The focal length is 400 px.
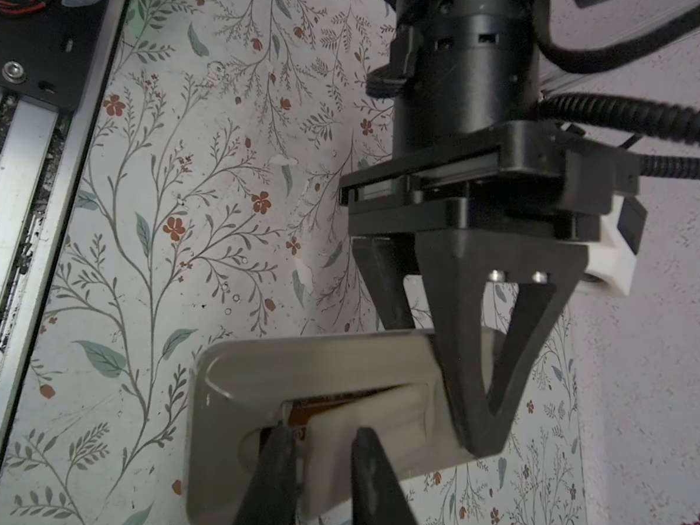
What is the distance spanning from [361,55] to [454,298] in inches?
15.34

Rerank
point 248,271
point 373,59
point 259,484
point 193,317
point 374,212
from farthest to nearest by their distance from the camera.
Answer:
1. point 373,59
2. point 248,271
3. point 193,317
4. point 374,212
5. point 259,484

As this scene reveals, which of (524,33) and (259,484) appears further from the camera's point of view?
(524,33)

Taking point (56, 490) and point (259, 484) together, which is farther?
point (56, 490)

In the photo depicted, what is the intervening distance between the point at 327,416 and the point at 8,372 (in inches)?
8.42

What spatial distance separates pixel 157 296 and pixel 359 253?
6.89 inches

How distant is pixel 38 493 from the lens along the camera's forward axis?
22.4 cm

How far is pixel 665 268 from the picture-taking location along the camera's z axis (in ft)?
2.088

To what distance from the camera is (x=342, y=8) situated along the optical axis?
42.9 centimetres

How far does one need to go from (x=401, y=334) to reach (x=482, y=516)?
0.425 meters

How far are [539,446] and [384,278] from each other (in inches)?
20.37

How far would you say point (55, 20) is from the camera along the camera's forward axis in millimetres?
240

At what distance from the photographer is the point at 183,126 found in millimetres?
298

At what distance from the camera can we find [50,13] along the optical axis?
239mm

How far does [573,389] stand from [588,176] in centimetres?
63.1

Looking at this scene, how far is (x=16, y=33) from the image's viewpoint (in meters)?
0.226

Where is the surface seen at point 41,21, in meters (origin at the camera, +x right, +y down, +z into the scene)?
(-0.204, -0.148, 0.235)

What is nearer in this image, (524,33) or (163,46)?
(524,33)

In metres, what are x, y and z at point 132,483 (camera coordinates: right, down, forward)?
(-0.139, 0.130, 0.255)

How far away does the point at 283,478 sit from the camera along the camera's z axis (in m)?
0.079

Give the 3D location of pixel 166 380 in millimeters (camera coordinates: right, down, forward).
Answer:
(-127, 76, 273)

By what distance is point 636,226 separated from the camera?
0.676 feet

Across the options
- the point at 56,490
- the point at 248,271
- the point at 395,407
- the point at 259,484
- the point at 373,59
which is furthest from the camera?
the point at 373,59
